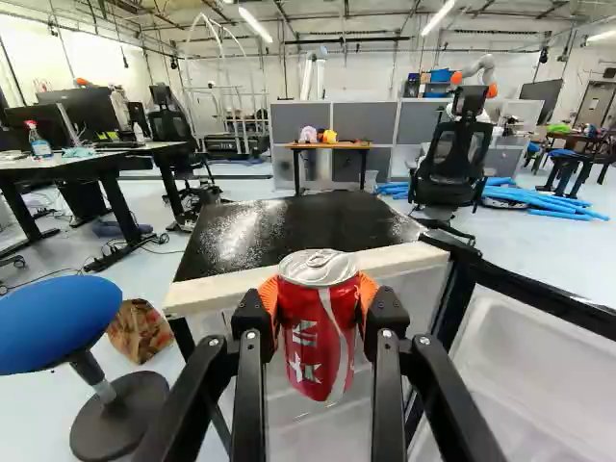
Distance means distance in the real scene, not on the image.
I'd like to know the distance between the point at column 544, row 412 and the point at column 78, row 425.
It comes to 1275 mm.
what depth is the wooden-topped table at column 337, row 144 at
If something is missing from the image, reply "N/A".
About 2725 mm.
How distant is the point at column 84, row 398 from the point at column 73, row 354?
Somewhere around 686 mm.
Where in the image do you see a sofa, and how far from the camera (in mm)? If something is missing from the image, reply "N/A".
N/A
